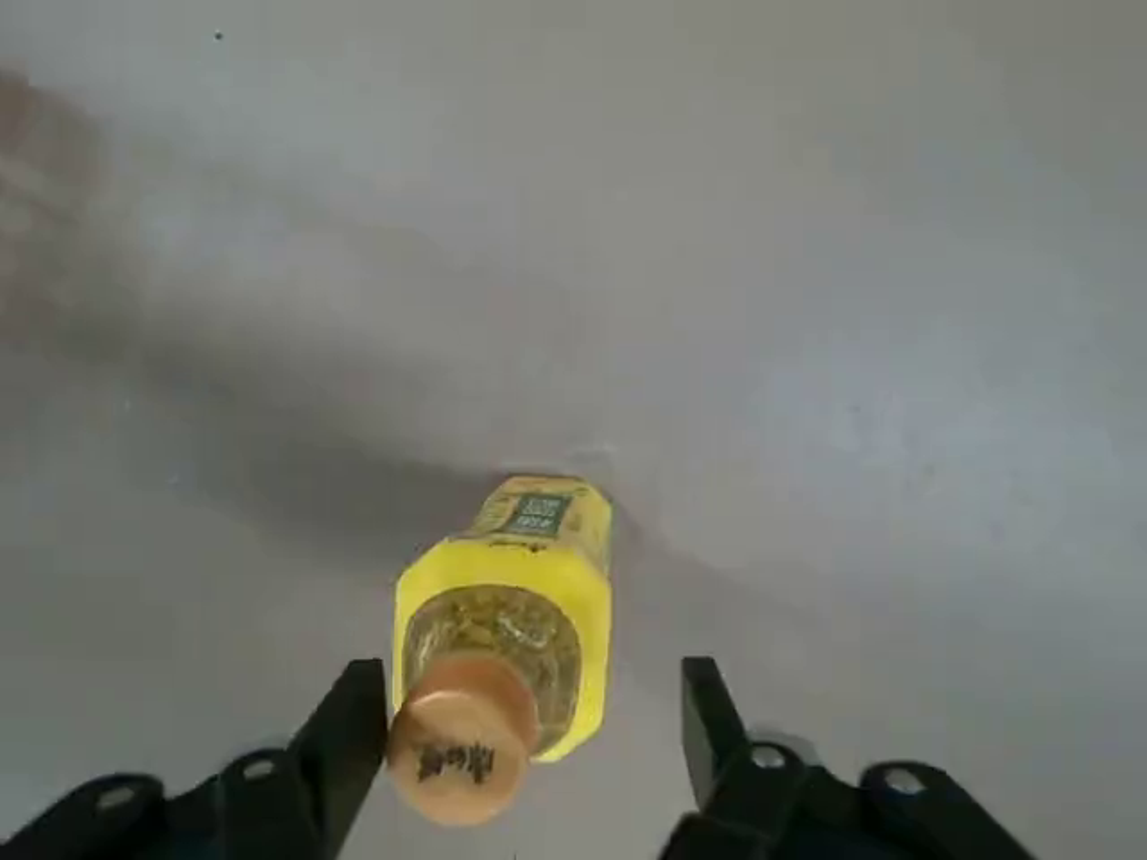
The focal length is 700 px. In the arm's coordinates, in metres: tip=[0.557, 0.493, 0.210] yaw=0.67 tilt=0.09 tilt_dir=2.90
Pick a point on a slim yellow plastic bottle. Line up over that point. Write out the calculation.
Slim yellow plastic bottle: at (513, 619)
Going straight down, the gripper lands at: (537, 675)
Error right in the picture: about -0.008 m
Error up in the picture: about 0.010 m
Picture right, in the arm's axes = (cos(yaw), sin(yaw)) = (cos(0.67), sin(0.67)) = (0.784, 0.621)
Picture up, in the arm's axes = (-sin(yaw), cos(yaw)) = (-0.621, 0.784)
Move = error right * picture right + error up * picture up = -0.008 * (0.784, 0.621) + 0.010 * (-0.621, 0.784) = (-0.012, 0.003) m
New position = tip + move = (0.557, 0.493) + (-0.012, 0.003) = (0.545, 0.496) m
Distance to move = sqrt((-0.012)^2 + 0.003^2) = 0.012 m
Already lined up (within 0.02 m)? 0.012 < 0.02, so yes
